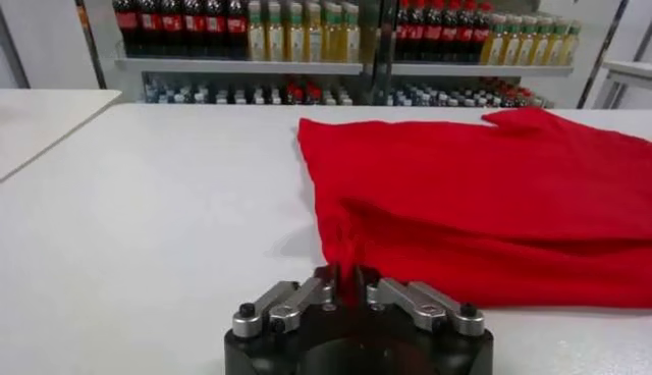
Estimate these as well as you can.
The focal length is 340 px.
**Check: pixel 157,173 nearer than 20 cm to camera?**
no

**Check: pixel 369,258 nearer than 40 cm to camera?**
yes

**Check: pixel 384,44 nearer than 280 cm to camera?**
yes

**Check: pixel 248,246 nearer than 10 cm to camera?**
no

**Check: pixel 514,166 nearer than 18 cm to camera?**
no

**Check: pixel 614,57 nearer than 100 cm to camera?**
no

